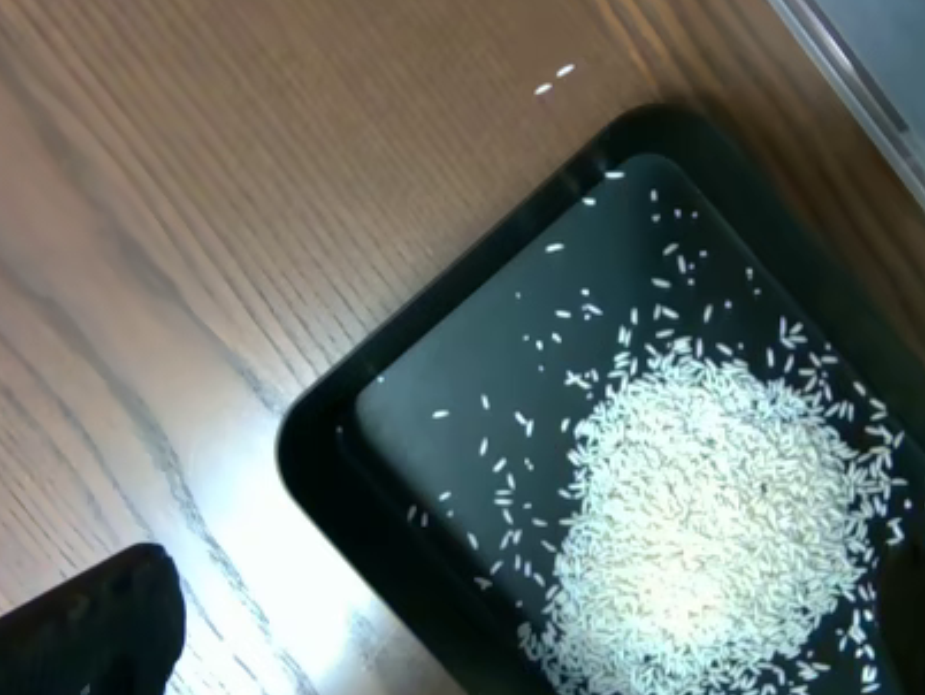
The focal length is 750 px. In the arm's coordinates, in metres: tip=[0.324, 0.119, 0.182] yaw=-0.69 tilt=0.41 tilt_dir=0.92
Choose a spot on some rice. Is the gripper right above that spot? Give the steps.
Rice: pixel (716, 512)
Where the gripper would land: (527, 383)
Gap right in the picture ≈ 0.072 m
Gap up in the picture ≈ -0.048 m
Picture right, in the arm's axes = (cos(yaw), sin(yaw)) = (cos(-0.69), sin(-0.69)) = (0.771, -0.637)
Picture up, in the arm's axes = (-sin(yaw), cos(yaw)) = (0.637, 0.771)
Move = gap right * picture right + gap up * picture up = 0.072 * (0.771, -0.637) + (-0.048) * (0.637, 0.771) = (0.025, -0.083) m
Target = tip + move = (0.324, 0.119) + (0.025, -0.083) = (0.349, 0.036) m
Length of the move = sqrt(0.025^2 + (-0.083)^2) = 0.087 m
Lined up (within 0.02 m)? 0.087 >= 0.02, so no
